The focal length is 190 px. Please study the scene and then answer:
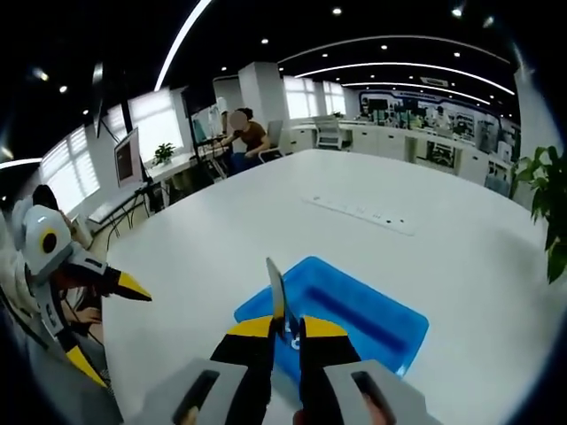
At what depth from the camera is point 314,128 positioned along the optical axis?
100.85 inches

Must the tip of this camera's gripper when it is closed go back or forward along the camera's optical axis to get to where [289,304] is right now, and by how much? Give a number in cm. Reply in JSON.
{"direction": "forward", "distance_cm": 10.2}

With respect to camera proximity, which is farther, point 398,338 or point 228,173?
point 228,173

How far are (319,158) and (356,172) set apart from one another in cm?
27.7

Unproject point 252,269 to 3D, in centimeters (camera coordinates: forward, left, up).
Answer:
(30.2, 5.6, -7.5)

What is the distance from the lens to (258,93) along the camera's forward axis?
315.6 cm

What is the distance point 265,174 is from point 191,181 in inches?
88.52

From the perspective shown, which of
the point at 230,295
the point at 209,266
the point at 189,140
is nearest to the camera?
the point at 230,295

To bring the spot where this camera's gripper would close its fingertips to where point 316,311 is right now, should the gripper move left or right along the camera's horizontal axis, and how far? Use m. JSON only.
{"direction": "right", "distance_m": 0.035}

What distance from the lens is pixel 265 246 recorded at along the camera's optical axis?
34.7 cm

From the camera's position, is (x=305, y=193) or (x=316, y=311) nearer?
(x=316, y=311)

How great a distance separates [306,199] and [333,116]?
2.298 metres

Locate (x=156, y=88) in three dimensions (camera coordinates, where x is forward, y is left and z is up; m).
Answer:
(2.454, 2.770, 2.922)

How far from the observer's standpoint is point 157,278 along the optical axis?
0.302 meters

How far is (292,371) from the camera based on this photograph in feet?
0.498

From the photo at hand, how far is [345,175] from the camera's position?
60.2 centimetres

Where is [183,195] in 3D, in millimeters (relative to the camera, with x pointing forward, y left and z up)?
(2519, 1546, 443)

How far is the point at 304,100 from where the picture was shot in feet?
14.038

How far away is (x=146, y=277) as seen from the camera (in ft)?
1.001

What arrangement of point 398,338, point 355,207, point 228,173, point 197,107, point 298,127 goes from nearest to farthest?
point 398,338, point 355,207, point 197,107, point 228,173, point 298,127

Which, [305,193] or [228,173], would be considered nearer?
[305,193]

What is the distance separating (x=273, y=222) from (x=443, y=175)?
708mm

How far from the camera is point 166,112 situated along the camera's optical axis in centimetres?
288.3

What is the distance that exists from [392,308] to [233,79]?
504.2 centimetres

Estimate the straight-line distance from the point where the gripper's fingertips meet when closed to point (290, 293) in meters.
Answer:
0.101

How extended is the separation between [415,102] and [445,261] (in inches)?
177.63

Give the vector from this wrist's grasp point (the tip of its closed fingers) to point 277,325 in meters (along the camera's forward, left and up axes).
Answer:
(-0.030, 0.009, 0.004)
